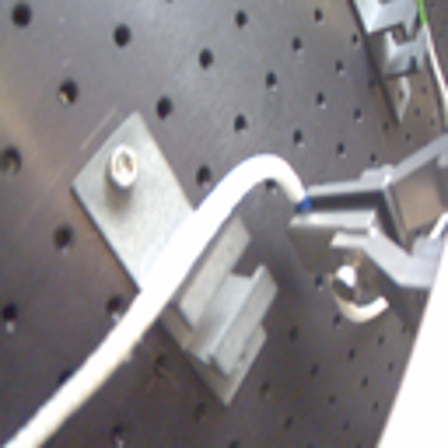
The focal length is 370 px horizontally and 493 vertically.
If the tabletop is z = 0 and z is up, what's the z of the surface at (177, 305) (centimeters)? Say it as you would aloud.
Three centimetres
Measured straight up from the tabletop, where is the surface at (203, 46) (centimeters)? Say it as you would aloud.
Zero centimetres
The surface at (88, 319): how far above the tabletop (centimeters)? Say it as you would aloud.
Zero centimetres
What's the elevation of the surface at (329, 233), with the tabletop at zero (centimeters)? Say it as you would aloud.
Four centimetres
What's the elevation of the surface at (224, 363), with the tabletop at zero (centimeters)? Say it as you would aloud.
Three centimetres
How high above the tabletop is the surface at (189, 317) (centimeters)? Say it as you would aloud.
Three centimetres
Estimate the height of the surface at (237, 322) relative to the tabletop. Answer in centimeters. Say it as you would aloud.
Three centimetres
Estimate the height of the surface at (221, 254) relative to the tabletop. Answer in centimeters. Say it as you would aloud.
Three centimetres
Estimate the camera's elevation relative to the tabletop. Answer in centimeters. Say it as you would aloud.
Eleven centimetres
